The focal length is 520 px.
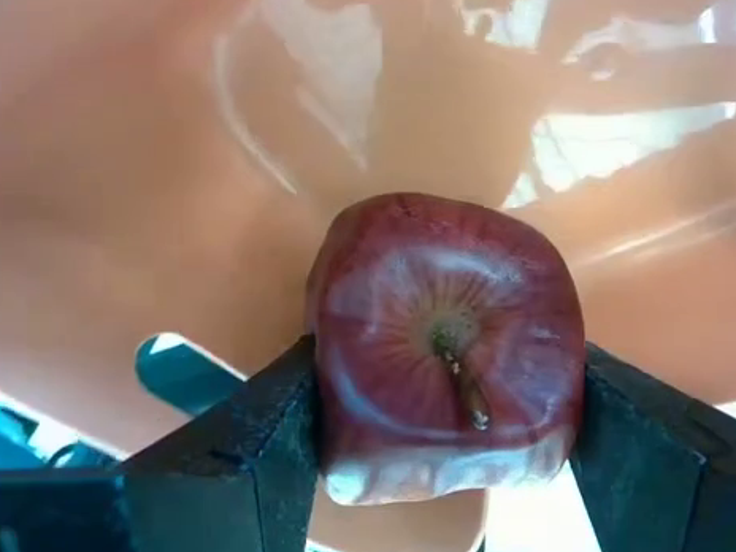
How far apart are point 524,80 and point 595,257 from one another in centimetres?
5.7

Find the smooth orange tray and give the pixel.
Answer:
(138,167)

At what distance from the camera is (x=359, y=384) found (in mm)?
87

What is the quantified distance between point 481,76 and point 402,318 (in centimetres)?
6.7

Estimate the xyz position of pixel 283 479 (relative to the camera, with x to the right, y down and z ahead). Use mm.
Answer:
(-12, 29, 73)

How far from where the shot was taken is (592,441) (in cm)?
8.4

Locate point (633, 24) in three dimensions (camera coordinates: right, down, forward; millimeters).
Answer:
(58, -55, 108)

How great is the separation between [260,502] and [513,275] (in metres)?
0.057

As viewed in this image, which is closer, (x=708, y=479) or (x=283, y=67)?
(x=708, y=479)

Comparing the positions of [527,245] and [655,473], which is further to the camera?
[527,245]

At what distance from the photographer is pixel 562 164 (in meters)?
0.136

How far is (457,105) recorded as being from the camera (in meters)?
0.130

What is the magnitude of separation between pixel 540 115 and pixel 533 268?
5.3cm

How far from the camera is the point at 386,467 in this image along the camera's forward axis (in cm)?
8.6

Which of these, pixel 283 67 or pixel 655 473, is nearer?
pixel 655 473

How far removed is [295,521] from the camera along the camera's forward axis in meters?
0.080

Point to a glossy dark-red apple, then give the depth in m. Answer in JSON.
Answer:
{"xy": [444, 349], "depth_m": 0.092}

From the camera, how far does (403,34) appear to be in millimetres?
120

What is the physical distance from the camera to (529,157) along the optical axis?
137mm
